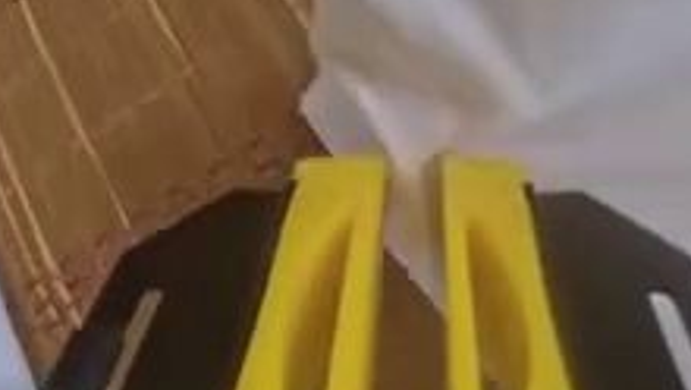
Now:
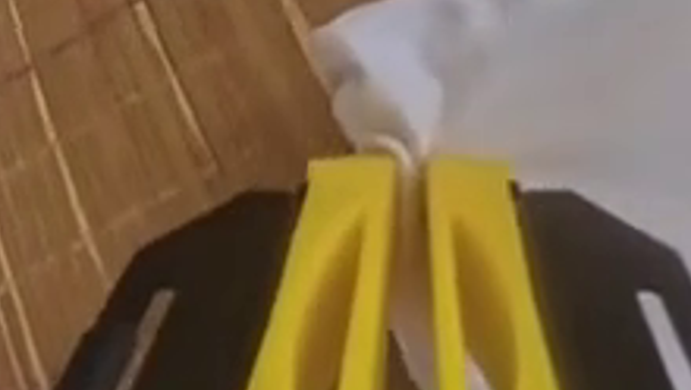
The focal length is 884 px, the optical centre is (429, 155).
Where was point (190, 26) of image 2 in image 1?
out of view
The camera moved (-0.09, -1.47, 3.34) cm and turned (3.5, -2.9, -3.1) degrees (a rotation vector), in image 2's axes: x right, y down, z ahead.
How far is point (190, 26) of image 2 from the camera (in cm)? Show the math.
In image 1: out of view, so can't triangulate
Estimated depth: about 21.7 cm
